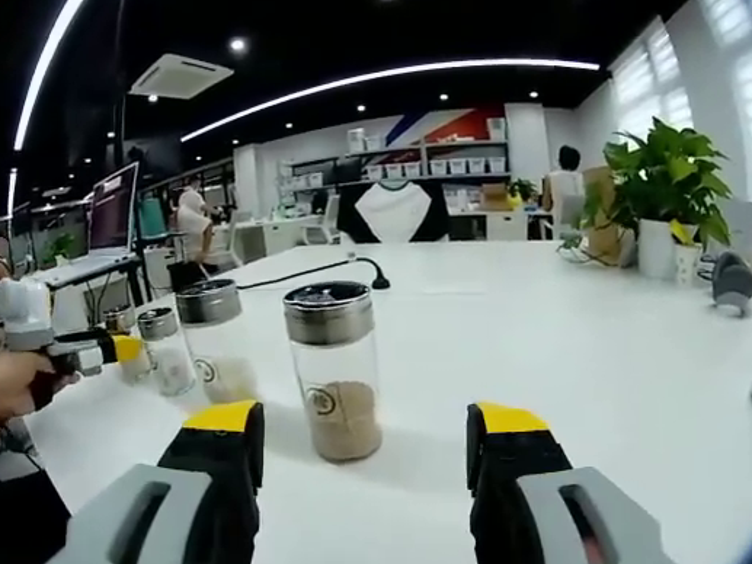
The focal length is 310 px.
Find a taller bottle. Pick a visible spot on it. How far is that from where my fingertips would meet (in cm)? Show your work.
Where the fingertips would meet: at (390, 393), depth ≈ 12.8 cm
Taller bottle: at (335, 374), depth ≈ 17.0 cm
Forward = object depth − fingertip depth = 17.0 − 12.8 = 4.2 cm
Right of the fingertips ≈ -2.8 cm
Down from the fingertips ≈ 0.6 cm
Straight-line distance = √(forward² + right² + down²) = √(4.2² + (-2.8)² + 0.6²) = 5.1 cm
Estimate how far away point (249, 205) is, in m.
5.46
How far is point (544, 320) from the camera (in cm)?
37.3
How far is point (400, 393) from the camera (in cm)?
26.8
